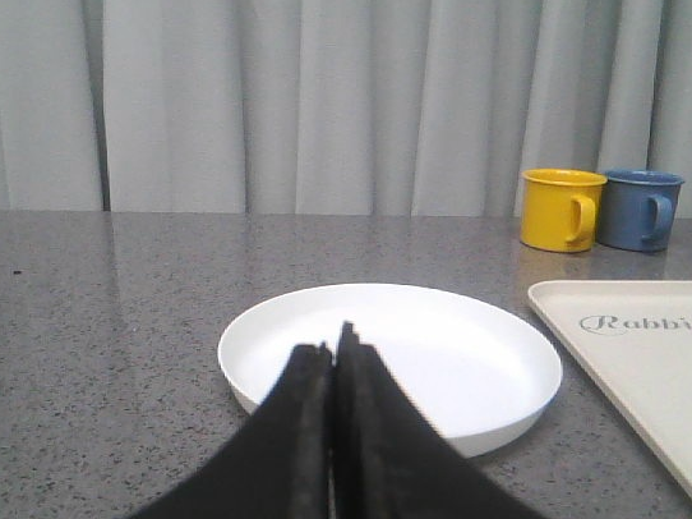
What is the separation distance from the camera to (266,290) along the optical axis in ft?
1.600

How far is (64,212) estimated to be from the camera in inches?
28.05

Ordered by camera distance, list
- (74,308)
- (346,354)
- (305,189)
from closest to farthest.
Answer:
(346,354)
(74,308)
(305,189)

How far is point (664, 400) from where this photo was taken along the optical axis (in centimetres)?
33.2

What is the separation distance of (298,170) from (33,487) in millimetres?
492

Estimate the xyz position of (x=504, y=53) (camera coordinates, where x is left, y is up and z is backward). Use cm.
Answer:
(-17.4, 22.6, -68.7)

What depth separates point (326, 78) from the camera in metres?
0.672

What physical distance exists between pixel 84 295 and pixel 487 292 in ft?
1.007

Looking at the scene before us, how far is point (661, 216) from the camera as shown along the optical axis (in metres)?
0.573

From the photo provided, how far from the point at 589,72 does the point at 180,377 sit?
1.863 feet

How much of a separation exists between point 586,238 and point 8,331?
1.579 feet

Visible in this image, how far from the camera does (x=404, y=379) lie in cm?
35.4

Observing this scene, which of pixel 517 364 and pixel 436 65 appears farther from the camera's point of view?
pixel 436 65

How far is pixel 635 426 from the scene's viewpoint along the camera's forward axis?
29.9 cm

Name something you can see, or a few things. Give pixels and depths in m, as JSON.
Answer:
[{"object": "round white plate", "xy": [464, 352], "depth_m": 0.389}]

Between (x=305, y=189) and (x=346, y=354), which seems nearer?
(x=346, y=354)

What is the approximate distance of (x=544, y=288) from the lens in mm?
469

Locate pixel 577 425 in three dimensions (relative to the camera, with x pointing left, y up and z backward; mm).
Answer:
(-115, -82, -315)
